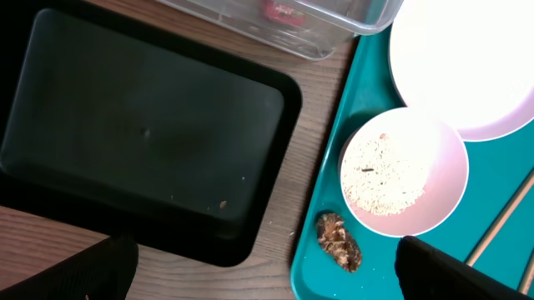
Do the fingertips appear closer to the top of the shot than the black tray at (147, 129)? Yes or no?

no

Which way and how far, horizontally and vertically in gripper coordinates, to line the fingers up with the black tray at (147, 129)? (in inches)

4.7 in left; 1.0 in down

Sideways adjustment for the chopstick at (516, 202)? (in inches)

11.1 in right

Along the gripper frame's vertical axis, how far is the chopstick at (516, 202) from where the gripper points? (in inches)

4.5 in down

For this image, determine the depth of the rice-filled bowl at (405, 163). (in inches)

approx. 10.8 in

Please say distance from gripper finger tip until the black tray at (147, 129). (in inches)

approx. 8.5 in

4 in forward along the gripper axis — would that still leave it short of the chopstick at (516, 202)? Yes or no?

yes

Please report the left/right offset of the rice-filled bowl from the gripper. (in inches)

5.5 in right

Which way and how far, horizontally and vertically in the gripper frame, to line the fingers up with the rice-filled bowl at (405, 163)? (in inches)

5.5 in right; 2.4 in down

